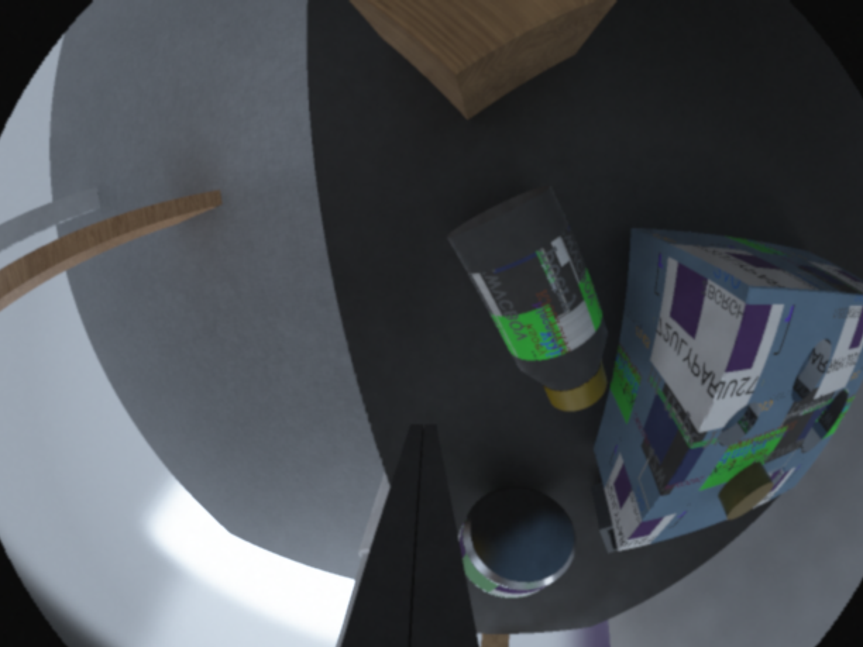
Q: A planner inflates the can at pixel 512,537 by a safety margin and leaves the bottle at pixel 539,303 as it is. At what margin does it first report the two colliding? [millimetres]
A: 106
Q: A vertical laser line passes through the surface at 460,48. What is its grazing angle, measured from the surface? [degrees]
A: 90
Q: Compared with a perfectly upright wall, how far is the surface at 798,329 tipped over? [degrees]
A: 90
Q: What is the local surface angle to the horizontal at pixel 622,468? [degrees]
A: 90
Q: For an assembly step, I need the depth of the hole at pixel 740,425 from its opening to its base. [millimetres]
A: 7
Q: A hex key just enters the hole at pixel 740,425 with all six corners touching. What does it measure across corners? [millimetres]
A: 21
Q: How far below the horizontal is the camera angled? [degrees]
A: 62
